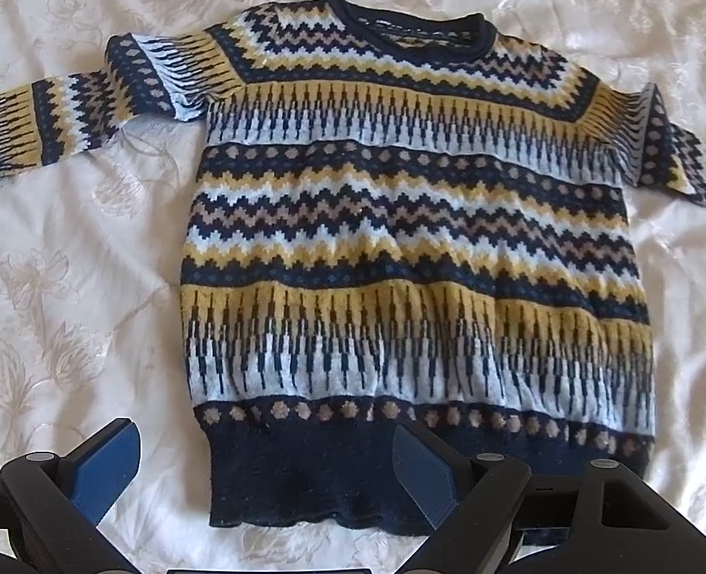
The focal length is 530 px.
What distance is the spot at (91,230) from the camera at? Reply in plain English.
It's 37.5 centimetres away.
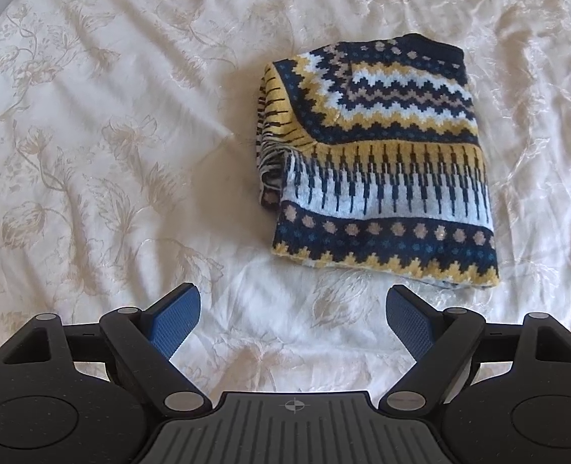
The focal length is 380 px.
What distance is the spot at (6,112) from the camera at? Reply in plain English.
It's 36.4 centimetres away.
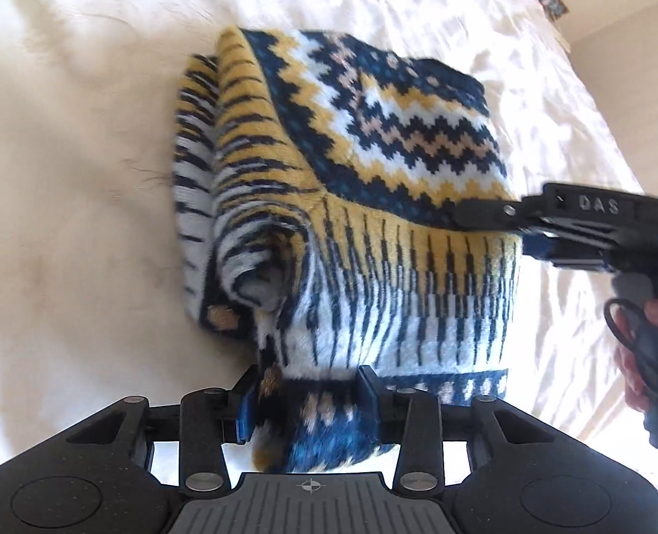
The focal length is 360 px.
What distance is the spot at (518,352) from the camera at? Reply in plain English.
It's 25.3 centimetres away.
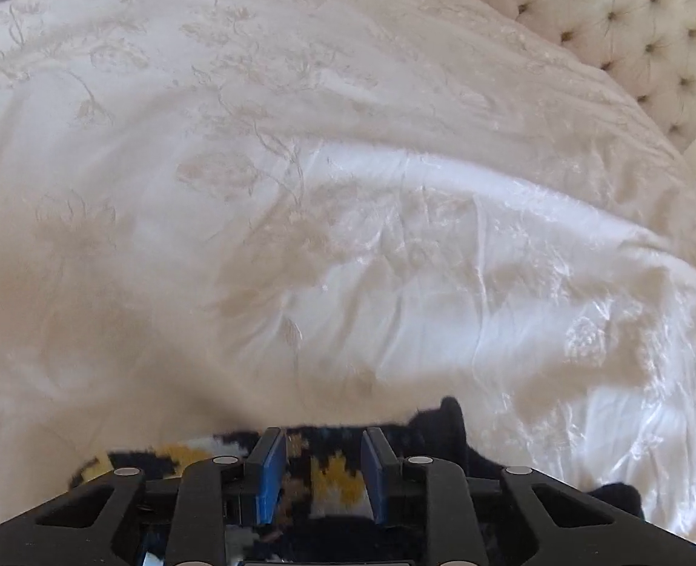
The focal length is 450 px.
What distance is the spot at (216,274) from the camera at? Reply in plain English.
It's 23.9 centimetres away.
